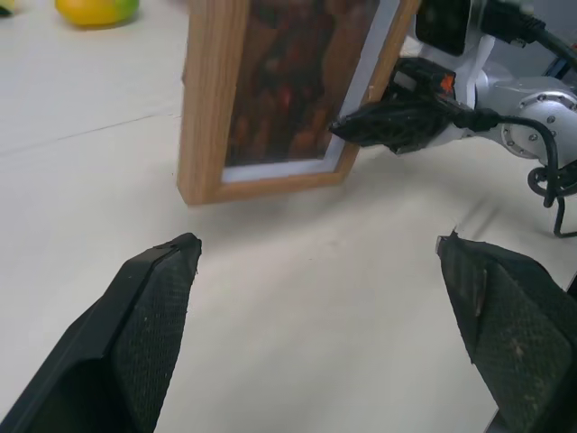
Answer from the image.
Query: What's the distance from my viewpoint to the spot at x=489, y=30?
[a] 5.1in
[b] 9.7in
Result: b
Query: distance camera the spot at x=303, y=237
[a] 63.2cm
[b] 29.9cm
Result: b
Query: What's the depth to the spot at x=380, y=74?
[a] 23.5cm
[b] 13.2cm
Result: a
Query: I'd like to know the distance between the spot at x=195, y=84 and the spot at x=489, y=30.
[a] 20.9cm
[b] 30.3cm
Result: a
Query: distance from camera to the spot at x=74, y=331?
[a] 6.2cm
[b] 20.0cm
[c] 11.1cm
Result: a
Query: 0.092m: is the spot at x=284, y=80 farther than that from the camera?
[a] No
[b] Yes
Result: b
